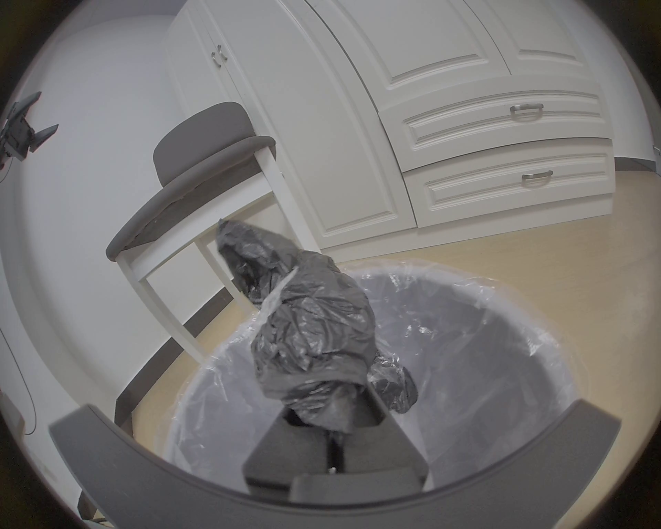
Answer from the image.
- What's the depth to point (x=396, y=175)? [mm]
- Approx. 474 millimetres.
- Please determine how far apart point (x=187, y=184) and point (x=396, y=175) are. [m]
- Approx. 0.51 metres.
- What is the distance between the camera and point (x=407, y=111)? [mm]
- Approx. 350 millimetres.
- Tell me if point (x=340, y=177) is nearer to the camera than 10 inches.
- Nope.
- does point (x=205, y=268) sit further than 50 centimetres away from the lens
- Yep.
